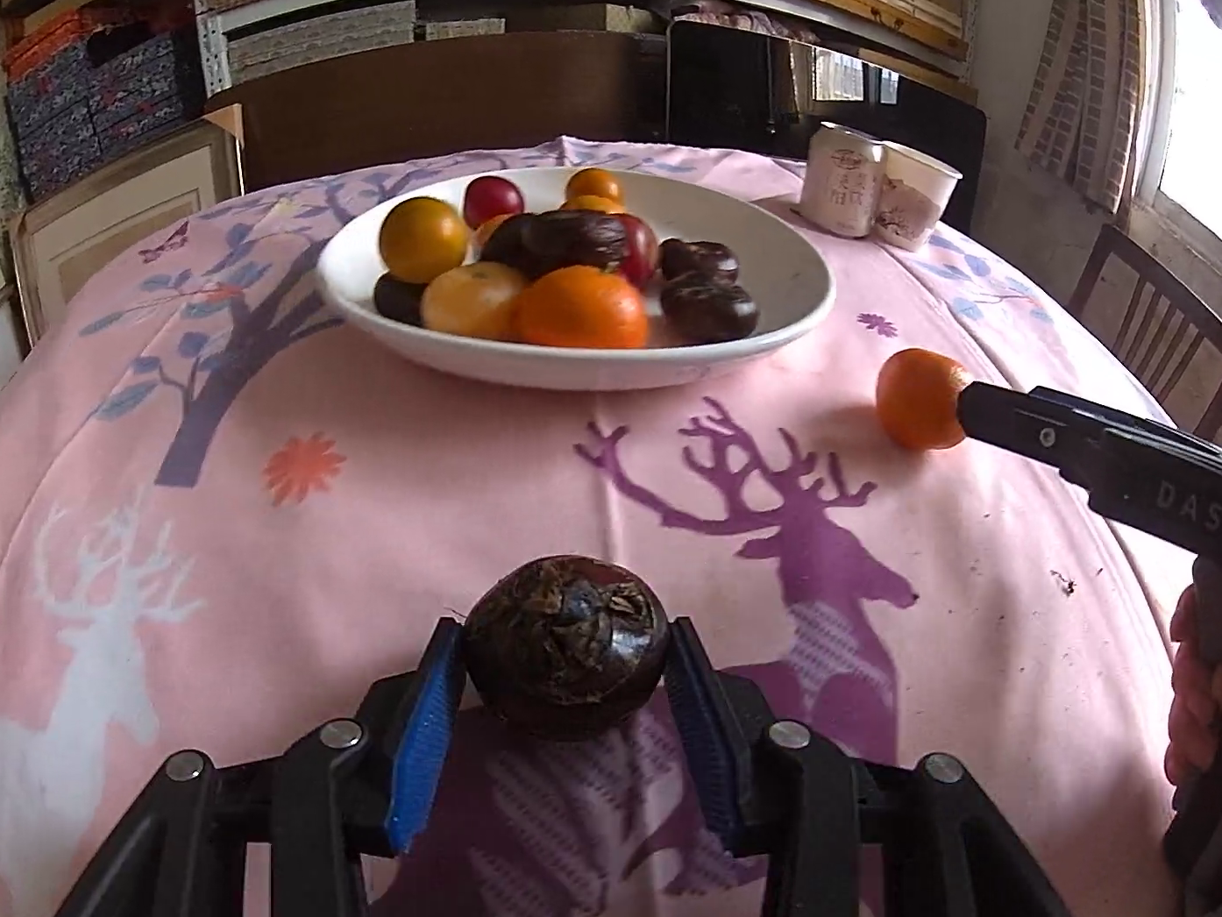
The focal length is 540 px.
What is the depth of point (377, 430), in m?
0.191
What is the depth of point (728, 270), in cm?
24.0
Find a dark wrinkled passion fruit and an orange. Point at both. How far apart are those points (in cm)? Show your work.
Dark wrinkled passion fruit: at (568, 656), depth ~ 9.9 cm
Orange: at (917, 399), depth ~ 17.3 cm
Difference across the image ~ 15.1 cm
Depth difference = 17.3 - 9.9 = 7.4 cm
Straight-line distance = sqrt(difference across the image**2 + depth difference**2) = sqrt(15.1**2 + 7.4**2) = 16.8 cm
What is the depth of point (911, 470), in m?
0.184
